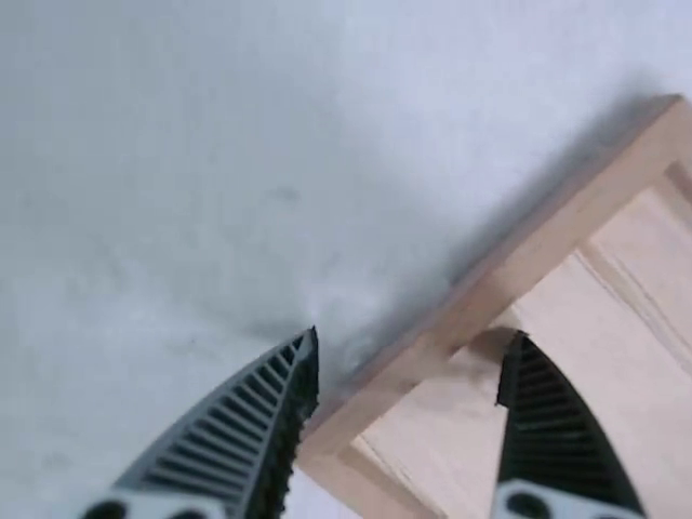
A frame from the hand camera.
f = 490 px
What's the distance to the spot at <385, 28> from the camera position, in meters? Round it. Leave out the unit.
0.11

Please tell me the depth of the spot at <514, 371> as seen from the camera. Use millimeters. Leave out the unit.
111

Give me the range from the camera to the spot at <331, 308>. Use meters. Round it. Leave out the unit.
0.13

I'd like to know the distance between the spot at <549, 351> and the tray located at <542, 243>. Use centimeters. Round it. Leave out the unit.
3

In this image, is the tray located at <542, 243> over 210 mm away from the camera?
nope

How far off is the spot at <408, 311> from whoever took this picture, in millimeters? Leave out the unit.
134

